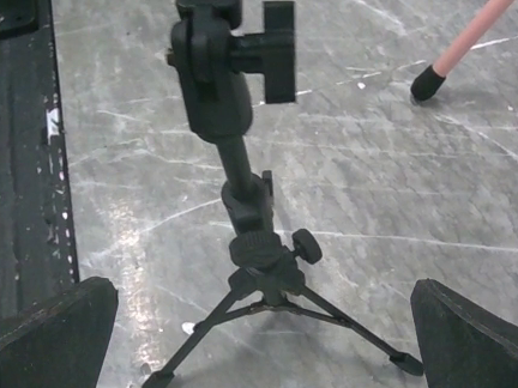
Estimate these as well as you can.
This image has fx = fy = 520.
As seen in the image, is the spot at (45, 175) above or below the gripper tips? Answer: The spot at (45, 175) appears above the gripper tips in the image.
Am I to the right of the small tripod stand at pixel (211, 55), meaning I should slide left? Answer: yes
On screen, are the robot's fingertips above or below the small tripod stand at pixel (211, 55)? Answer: In the picture, the robot's fingertips are below the small tripod stand at pixel (211, 55).
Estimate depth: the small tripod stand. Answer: It's 0.146 metres away.
